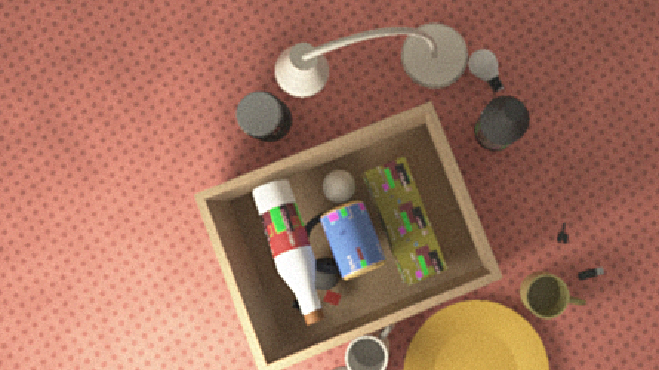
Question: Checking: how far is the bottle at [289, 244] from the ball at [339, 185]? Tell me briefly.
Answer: approx 0.5 feet

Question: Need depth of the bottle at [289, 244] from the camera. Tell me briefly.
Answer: The camera is 4.3 feet from the bottle at [289, 244].

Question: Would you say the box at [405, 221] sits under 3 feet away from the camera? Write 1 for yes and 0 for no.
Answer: 0

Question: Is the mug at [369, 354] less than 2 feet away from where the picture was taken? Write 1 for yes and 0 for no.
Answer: 0

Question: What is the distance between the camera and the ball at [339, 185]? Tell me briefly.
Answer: Looks like 4.6 feet.

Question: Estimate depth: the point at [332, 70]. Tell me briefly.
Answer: 4.8 feet.

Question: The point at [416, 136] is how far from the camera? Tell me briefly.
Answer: It's roughly 4.8 feet from the lens.

